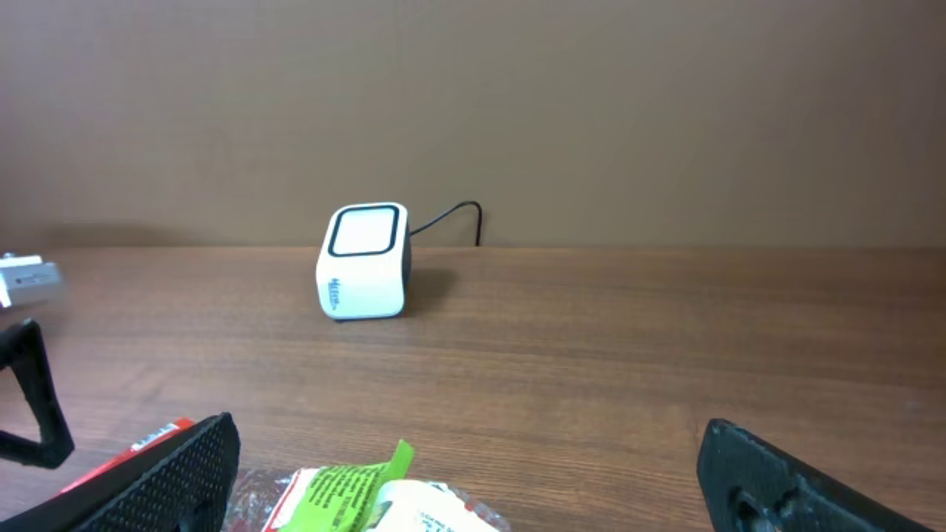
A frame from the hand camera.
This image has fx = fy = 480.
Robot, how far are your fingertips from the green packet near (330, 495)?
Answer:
Looks like 207 mm.
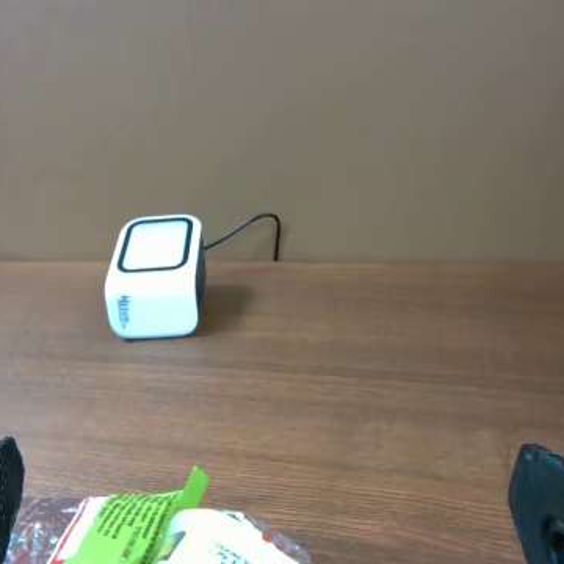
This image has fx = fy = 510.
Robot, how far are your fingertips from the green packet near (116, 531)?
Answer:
Looks like 205 mm.
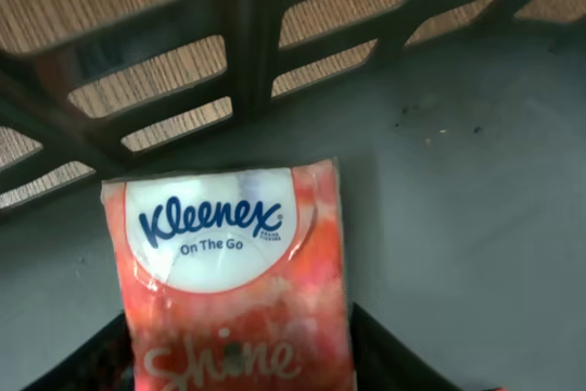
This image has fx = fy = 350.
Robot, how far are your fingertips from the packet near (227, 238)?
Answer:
Looks like 34 mm.
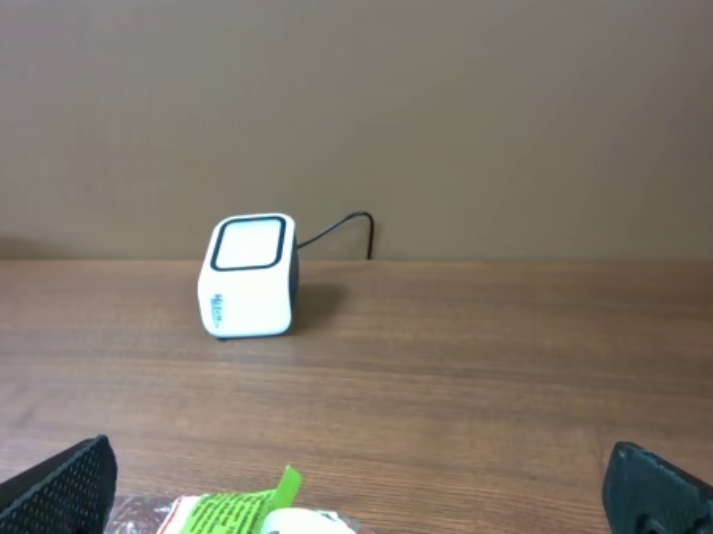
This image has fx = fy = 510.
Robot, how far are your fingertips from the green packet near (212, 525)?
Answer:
Looks like 207 mm.
